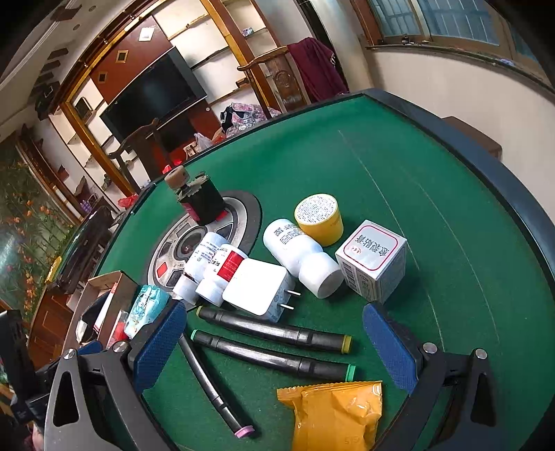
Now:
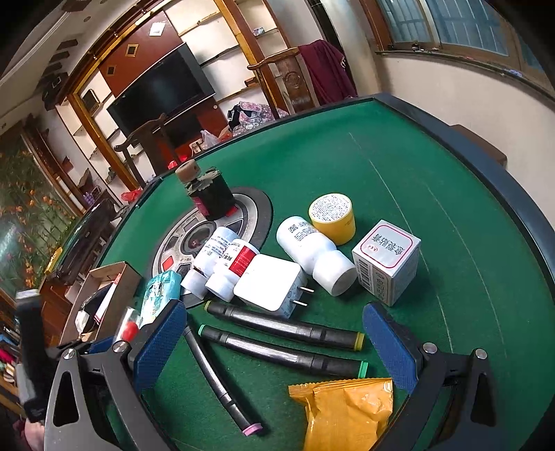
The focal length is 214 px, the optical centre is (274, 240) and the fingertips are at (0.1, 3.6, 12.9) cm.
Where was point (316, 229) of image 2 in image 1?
[302, 231]
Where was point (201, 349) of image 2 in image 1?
[194, 353]
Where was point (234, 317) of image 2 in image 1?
[224, 321]
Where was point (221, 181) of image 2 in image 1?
[210, 186]
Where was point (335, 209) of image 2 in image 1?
[321, 210]
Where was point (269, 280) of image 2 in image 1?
[256, 284]
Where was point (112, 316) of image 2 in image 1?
[110, 325]
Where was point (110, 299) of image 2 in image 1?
[107, 307]
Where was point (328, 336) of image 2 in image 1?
[315, 339]
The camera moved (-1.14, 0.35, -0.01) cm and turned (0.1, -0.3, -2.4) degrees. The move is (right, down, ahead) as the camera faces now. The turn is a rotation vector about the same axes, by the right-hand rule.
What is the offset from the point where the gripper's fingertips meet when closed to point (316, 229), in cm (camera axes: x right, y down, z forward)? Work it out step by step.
Same point in image 1: (302, 231)
Lens distortion: small
Without the rotation = (302, 231) rotated by (-0.1, 0.3, 2.4) degrees = (303, 233)
Parallax in x = 303 − 316 = -13 px
Pixels from centre = 303 − 274 = 29 px
Depth = (focal length × move right − pixels from centre × move ahead) / parallax = (214 × (-1.14) − 29 × (-0.01)) / (-13) = (-243.96 − (-0.29)) / (-13) = -243.67 / (-13) = 18.7 cm
Right of the camera = (x − centre x) × depth / focal length = (316 − 274) × 18.7 / 214 = 3.7 cm
Down from the camera = (y − centre y) × depth / focal length = (229 − 240) × 18.7 / 214 = -1.0 cm
From the fingertips = (right, down, depth) − fingertips = (3.7, -1.0, 18.7) − (0.1, 3.6, 12.9) = (3.6, -4.6, 5.8) cm
Between the fingers? no
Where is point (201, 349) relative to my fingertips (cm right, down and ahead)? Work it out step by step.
Same point in image 1: (194, 353)
Lens distortion: too large to triangulate
Estimated depth ≈ 16.5 cm
Right of the camera ≈ -6.4 cm
Down from the camera ≈ 9.7 cm
From the fingertips = (right, down, depth) − fingertips = (-6.4, 9.7, 16.5) − (0.1, 3.6, 12.9) = (-6.5, 6.1, 3.6) cm
Between the fingers? no
